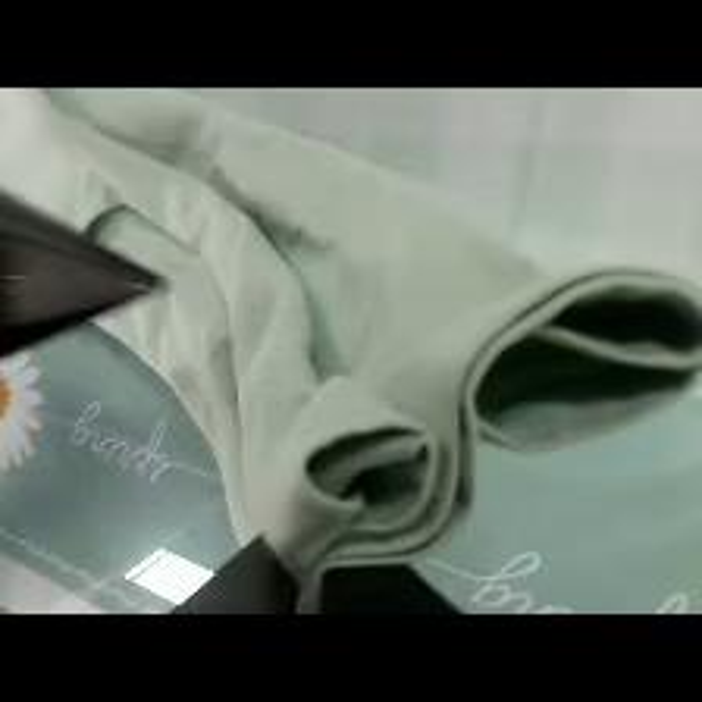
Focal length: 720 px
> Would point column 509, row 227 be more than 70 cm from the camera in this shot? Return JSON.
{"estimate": false}
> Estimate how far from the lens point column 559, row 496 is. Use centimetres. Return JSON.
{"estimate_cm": 34.2}
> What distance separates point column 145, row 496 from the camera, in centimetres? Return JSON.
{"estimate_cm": 49.6}
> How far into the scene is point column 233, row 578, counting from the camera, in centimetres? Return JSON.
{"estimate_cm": 14.5}
